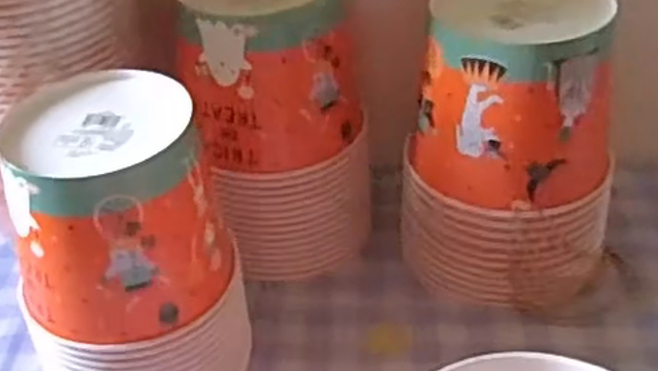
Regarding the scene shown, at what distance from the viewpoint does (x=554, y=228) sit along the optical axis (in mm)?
682

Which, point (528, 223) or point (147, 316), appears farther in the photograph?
point (528, 223)

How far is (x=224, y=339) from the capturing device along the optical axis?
648 millimetres

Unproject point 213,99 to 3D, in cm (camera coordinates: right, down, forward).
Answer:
(-9.2, -6.8, 68.5)

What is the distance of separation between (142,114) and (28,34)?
11.2 centimetres

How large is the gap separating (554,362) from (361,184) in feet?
1.02

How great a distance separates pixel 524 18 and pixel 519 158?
0.10 meters

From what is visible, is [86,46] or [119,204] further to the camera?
[86,46]

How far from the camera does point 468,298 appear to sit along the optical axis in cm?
73.6

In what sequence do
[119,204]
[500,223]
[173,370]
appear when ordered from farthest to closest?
1. [500,223]
2. [173,370]
3. [119,204]

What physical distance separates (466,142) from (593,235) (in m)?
0.16

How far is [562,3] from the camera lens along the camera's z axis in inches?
25.52

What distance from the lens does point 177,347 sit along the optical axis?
0.61 meters

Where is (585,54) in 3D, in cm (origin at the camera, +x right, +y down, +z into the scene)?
(17.6, -9.1, 62.0)

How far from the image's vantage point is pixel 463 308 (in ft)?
2.41

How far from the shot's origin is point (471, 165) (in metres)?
0.66

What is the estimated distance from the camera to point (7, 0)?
0.59 metres

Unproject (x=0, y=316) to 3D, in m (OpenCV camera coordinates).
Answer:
(-0.286, 0.115, 0.735)

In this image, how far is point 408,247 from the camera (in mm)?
763

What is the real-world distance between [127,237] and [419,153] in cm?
26.0

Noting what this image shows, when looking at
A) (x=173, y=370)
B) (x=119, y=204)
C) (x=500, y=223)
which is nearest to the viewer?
(x=119, y=204)

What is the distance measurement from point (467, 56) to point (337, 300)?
240 millimetres

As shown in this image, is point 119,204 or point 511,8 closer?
point 119,204
